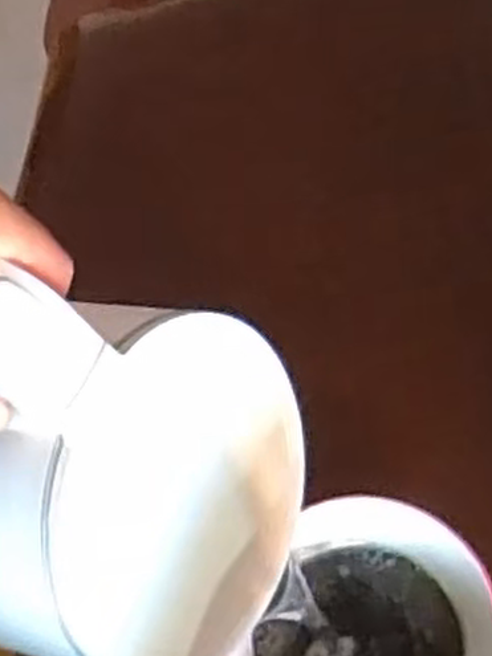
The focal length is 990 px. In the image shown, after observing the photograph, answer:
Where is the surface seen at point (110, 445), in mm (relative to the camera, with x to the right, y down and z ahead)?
(-43, 38, 321)

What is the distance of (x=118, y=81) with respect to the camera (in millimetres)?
710

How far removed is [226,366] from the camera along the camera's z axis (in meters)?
0.353

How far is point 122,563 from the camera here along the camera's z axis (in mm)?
330

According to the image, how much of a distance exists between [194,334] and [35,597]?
0.325 ft

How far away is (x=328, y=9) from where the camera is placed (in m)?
0.714

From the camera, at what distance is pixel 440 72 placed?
2.274 feet

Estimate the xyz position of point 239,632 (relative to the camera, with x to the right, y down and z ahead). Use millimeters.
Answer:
(-2, 112, 369)

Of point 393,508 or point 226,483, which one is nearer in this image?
point 226,483

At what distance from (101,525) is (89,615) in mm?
29

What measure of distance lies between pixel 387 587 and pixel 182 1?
46.4 cm

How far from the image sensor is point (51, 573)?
1.031 feet

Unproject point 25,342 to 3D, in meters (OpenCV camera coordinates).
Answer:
(-0.065, 0.004, 0.297)

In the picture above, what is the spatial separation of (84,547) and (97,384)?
5.3cm

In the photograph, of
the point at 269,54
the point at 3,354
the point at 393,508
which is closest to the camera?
the point at 3,354

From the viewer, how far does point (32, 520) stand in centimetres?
31.5

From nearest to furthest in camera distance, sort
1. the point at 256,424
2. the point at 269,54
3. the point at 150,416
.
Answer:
the point at 150,416 → the point at 256,424 → the point at 269,54

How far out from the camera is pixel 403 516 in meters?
0.456

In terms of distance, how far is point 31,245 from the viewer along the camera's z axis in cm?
29.9

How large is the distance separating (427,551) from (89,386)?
21.3 cm

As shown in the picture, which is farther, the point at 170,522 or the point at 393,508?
the point at 393,508

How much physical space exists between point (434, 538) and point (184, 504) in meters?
0.153

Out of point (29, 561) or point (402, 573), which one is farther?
point (402, 573)
